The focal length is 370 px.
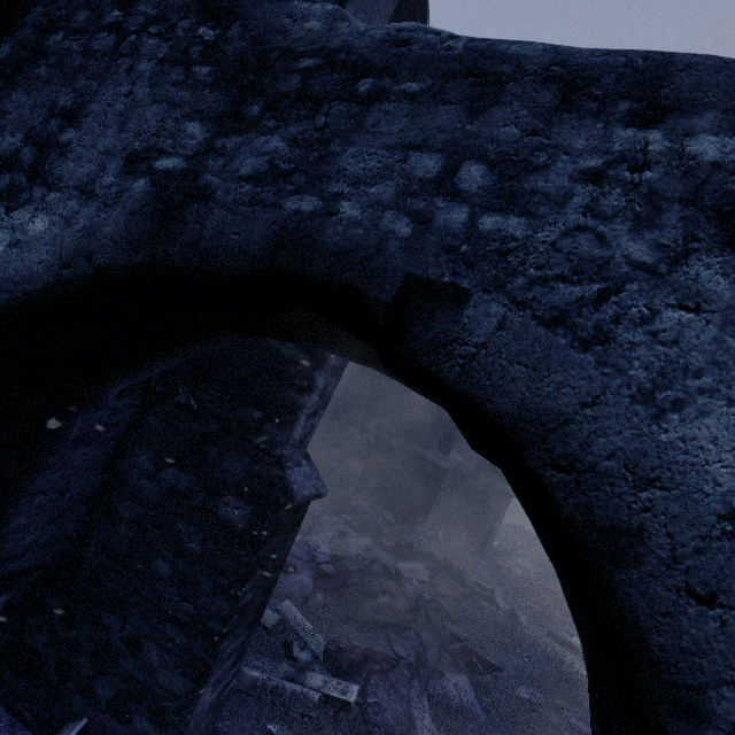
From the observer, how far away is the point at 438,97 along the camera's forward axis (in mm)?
1047

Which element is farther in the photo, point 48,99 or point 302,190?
point 48,99

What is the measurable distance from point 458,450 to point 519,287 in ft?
39.2

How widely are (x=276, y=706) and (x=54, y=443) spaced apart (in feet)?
9.12

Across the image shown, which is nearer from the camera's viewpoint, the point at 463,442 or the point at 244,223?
the point at 244,223

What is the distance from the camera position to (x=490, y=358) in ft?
2.67

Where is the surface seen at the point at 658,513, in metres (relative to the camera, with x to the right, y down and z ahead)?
(0.53, 0.27, 0.67)

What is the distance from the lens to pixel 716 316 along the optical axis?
28.9 inches

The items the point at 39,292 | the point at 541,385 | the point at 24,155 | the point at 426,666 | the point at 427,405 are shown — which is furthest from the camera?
the point at 427,405

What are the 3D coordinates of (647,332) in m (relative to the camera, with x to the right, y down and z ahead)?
(0.57, -0.07, 0.75)

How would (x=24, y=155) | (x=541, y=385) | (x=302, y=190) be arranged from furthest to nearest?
(x=24, y=155) → (x=302, y=190) → (x=541, y=385)

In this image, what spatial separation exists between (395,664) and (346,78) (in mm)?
4932

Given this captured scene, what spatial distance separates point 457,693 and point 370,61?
547 cm

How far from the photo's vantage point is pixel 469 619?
240 inches

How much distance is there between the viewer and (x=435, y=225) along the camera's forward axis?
3.05ft

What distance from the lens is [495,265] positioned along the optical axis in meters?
0.86

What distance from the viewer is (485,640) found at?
5.61 meters

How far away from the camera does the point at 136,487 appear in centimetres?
260

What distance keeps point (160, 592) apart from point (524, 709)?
4.45m

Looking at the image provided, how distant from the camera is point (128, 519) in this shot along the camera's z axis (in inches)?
101

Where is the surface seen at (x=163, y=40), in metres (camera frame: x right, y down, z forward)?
(-0.79, -1.27, 1.43)

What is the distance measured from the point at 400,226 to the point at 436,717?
15.7 feet
